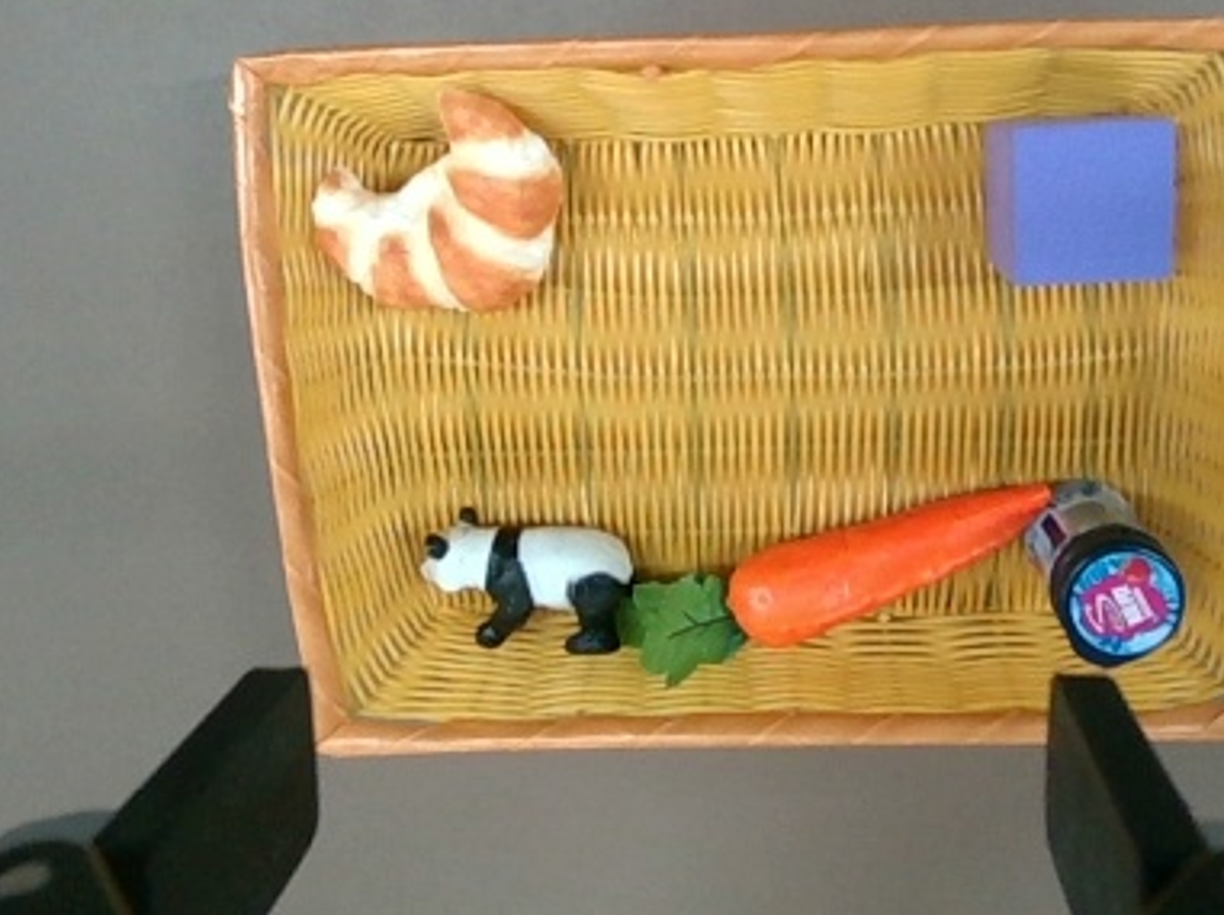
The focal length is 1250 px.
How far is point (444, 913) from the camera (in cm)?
58.4
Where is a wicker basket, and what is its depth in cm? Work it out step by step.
Location: (772, 341)
Endpoints: (755, 39), (777, 738)
Span in pixels = √((777 - 755)² + (738 - 39)²) = 699 px
Actual span ≈ 27.8 cm
Distance = focal length · actual span / span in pixels = 1250 · 27.8 / 699 = 49.7 cm
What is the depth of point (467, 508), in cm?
55.0
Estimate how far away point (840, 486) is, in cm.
54.8
